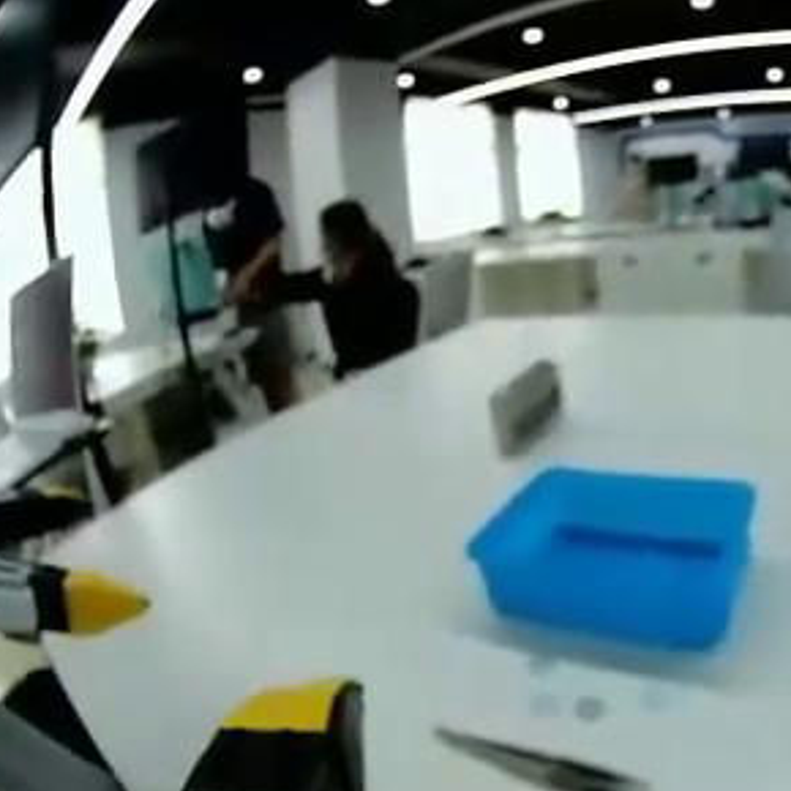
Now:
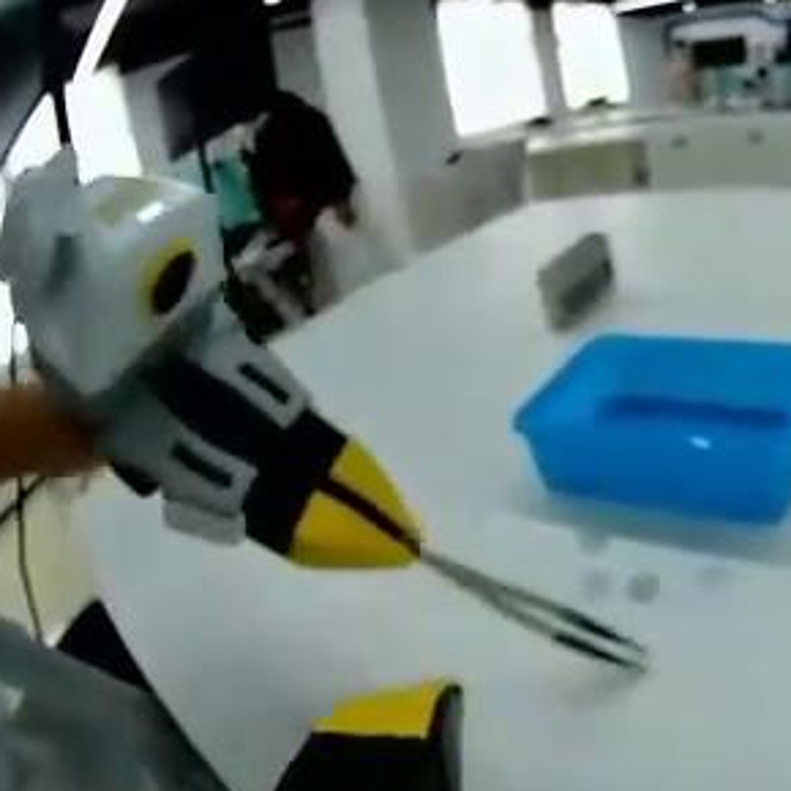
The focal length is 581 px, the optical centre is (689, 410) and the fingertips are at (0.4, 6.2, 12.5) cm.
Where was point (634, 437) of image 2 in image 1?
[579, 566]
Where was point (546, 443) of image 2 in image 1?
[496, 570]
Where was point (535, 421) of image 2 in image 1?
[486, 549]
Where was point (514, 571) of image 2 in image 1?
[464, 690]
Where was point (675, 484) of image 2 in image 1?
[617, 612]
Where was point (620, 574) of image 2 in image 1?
[567, 696]
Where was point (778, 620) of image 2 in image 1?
[717, 740]
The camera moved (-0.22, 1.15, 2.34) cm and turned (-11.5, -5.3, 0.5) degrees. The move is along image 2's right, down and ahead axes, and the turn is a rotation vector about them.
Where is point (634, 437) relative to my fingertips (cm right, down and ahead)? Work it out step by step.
Match in image 1: (579, 566)
Lens distortion: too large to triangulate
Depth by eye ~ 31.3 cm
Right of the camera = (x - centre x) * depth / focal length = (634 - 689) * 31.3 / 581 = -3.0 cm
Down from the camera = (y - centre y) * depth / focal length = (437 - 410) * 31.3 / 581 = 1.5 cm
Offset = (right, down, depth) - fingertips = (-3.0, 1.5, 31.3) - (0.4, 6.2, 12.5) = (-3.4, -4.7, 18.8) cm
Would the fingertips close on that exact spot? no
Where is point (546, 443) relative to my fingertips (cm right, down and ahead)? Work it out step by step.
Match in image 1: (496, 570)
Lens distortion: too large to triangulate
Depth by eye ~ 33.7 cm
Right of the camera ~ -8.5 cm
Down from the camera ~ 1.9 cm
Offset = (right, down, depth) - fingertips = (-8.5, 1.9, 33.7) - (0.4, 6.2, 12.5) = (-8.9, -4.3, 21.2) cm
Would the fingertips close on that exact spot? no
